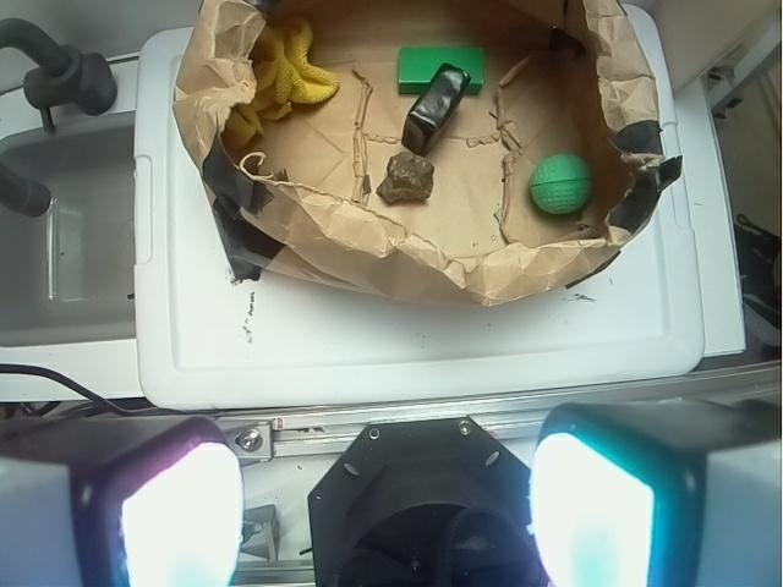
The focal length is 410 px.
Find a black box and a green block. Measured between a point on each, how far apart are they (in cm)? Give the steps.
Black box: pixel (434, 107), depth ~ 26.3 cm
Green block: pixel (420, 61), depth ~ 28.8 cm
Difference in the image plane ~ 4.7 cm
Depth difference = 28.8 - 26.3 = 2.5 cm
Straight-line distance = sqrt(difference in the image plane**2 + depth difference**2) = sqrt(4.7**2 + 2.5**2) = 5.3 cm
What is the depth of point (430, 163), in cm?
27.8
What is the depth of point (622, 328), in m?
0.279
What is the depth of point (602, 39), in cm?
18.9
